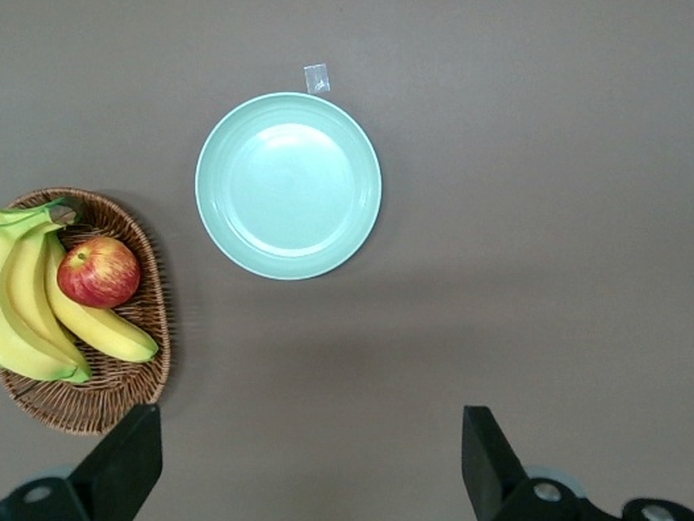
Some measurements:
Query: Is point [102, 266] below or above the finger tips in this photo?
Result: above
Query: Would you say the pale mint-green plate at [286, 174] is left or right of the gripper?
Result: left
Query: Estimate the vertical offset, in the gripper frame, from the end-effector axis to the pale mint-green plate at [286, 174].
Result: 3.2 in up
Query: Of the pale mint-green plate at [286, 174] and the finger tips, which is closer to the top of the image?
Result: the pale mint-green plate at [286, 174]
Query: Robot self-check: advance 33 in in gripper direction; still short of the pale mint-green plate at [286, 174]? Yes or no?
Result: no
